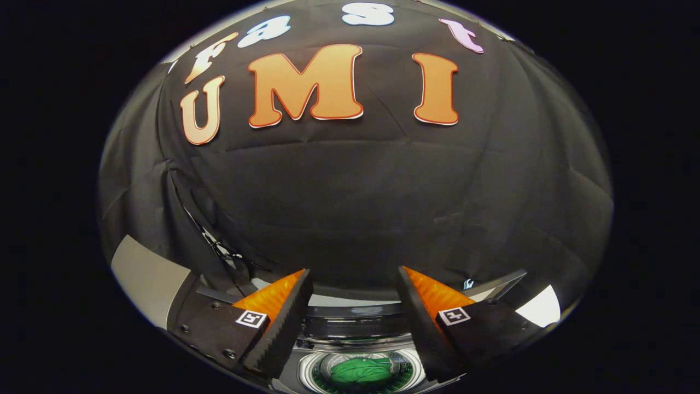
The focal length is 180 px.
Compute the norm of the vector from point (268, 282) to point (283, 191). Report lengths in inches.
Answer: 33.9 inches
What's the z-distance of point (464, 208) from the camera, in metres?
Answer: 0.656 metres
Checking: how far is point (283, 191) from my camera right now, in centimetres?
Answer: 61.4 centimetres
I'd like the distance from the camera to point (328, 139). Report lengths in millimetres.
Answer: 520 millimetres
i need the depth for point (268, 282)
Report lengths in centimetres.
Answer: 99.5 centimetres
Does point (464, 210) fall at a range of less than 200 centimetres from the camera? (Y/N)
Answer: Y
